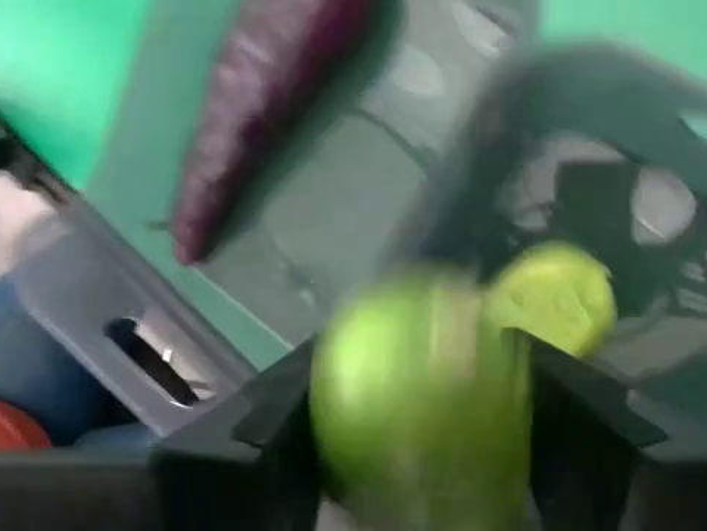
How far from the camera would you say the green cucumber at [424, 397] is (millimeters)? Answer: 75
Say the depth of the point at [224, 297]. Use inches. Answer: 10.7
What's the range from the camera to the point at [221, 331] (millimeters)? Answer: 272
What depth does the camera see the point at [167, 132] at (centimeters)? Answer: 27.8
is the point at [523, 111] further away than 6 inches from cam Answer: Yes
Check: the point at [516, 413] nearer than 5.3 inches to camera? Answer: Yes
